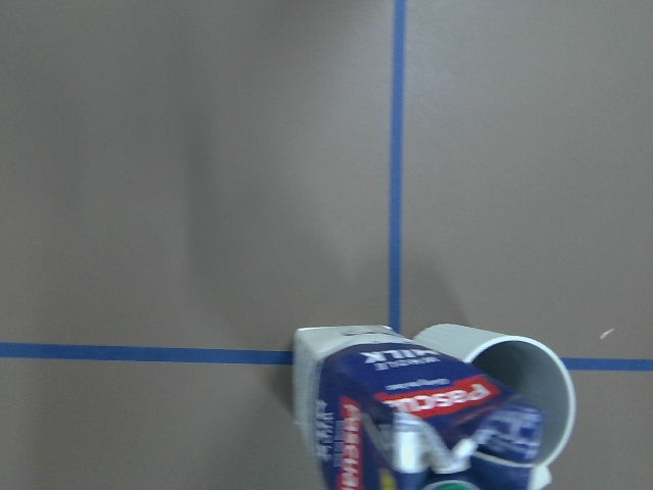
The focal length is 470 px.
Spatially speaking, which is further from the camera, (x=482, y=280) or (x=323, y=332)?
(x=482, y=280)

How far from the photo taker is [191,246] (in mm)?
343

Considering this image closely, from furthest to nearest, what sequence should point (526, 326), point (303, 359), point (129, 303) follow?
point (526, 326) > point (129, 303) > point (303, 359)

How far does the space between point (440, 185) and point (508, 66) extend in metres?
0.119

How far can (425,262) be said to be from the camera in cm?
37.6

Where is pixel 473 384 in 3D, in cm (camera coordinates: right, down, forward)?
(6.1, 5.7, 19.7)

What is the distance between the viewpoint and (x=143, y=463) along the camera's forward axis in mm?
330

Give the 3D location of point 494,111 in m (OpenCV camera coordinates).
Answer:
(0.138, -0.113, 0.393)

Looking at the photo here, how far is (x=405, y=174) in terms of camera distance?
37.6cm

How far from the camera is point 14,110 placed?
1.064ft

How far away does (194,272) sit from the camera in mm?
342

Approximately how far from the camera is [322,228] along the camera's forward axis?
36.1cm

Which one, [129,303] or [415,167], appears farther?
[415,167]

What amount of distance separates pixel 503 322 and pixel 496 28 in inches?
9.62

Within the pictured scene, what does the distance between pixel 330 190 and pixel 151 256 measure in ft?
0.457

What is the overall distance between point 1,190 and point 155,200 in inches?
3.95

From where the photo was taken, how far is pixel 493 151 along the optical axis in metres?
0.391

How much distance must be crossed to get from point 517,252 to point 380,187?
0.128 m

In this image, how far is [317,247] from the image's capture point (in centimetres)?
36.0

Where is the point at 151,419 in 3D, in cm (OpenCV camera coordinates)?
(-12.3, 12.0, 33.3)

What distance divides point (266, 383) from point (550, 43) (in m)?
0.366

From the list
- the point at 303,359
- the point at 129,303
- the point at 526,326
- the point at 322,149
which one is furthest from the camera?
the point at 526,326

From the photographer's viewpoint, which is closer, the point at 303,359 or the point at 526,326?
the point at 303,359
